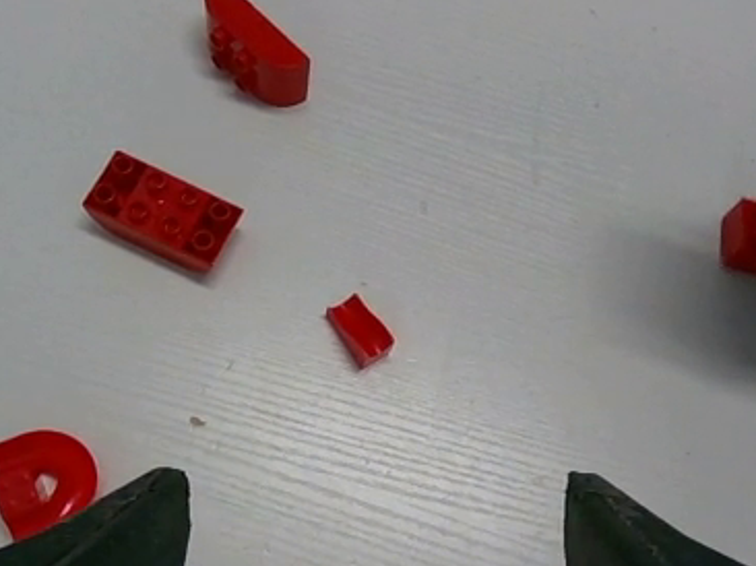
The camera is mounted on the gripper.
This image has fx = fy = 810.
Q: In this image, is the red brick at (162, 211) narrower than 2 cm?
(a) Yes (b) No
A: b
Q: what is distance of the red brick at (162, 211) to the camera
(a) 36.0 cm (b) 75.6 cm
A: a
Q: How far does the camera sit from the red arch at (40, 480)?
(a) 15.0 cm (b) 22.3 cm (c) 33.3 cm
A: c
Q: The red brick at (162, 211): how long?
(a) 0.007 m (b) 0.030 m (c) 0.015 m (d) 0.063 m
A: d
